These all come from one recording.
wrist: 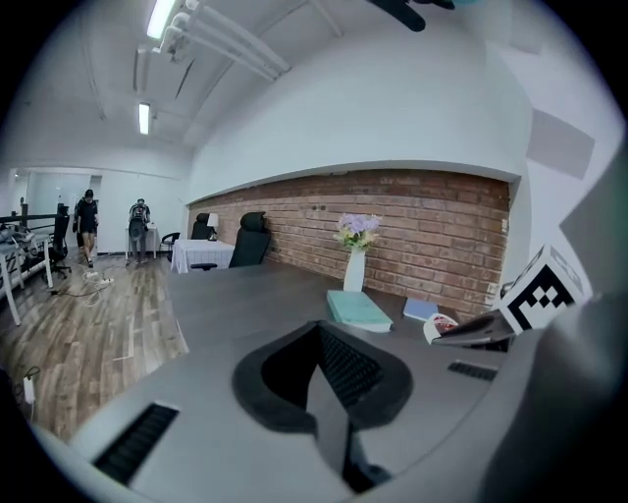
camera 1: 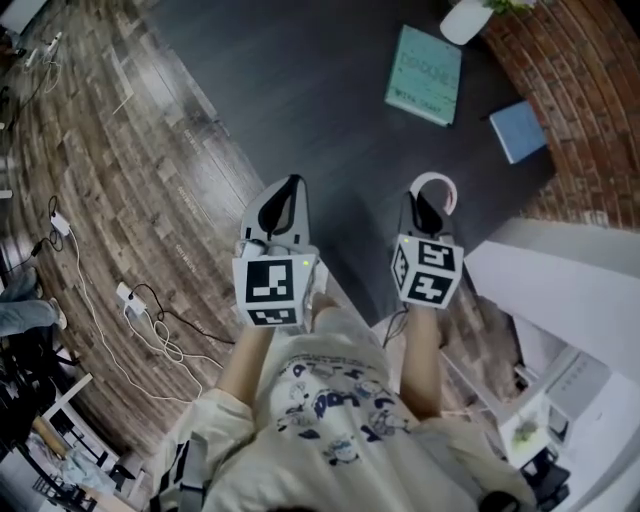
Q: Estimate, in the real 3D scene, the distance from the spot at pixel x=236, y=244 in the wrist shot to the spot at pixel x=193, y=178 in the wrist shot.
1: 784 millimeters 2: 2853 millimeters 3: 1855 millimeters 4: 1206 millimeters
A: 2
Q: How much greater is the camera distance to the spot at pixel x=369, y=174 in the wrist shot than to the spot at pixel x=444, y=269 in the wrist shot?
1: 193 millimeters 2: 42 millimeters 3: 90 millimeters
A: 1
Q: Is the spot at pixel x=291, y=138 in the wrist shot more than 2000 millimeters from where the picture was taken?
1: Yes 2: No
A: 2
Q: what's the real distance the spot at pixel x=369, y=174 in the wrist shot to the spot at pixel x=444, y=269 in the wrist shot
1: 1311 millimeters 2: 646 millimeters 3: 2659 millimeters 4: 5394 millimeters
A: 2
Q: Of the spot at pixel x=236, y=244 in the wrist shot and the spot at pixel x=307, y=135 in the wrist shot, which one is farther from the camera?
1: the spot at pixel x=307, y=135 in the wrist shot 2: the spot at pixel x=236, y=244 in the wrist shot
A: 2
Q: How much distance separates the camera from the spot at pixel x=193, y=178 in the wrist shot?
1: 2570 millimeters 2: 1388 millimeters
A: 1
